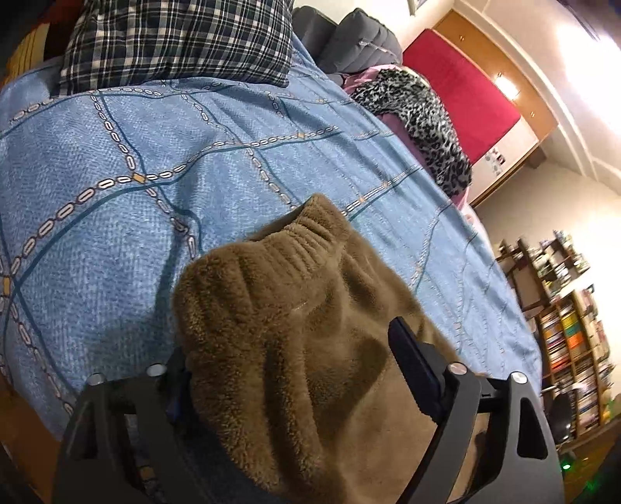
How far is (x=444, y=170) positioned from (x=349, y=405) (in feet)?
3.50

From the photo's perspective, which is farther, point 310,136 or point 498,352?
point 498,352

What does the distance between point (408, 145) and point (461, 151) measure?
29.1 centimetres

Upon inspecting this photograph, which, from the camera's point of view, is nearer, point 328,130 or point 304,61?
point 328,130

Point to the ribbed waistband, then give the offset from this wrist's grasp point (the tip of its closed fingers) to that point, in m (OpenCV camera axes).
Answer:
[299,240], offset (-0.004, -0.043, -0.002)

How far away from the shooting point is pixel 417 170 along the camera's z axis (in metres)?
0.56

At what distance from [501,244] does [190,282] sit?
438.0cm

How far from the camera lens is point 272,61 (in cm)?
32.8

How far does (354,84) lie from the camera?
1014mm

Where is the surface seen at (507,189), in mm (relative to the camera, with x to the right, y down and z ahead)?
(4840, -1613, 4124)

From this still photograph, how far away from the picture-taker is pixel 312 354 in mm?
109

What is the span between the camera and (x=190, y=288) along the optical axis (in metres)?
0.08

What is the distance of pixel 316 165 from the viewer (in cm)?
29.9

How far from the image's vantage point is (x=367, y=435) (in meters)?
0.10

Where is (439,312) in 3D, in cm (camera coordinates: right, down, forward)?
(19.5, 8.3, 31.0)

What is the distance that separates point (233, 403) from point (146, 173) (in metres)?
0.16

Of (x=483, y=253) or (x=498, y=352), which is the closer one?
(x=498, y=352)

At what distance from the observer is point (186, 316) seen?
3.02 inches
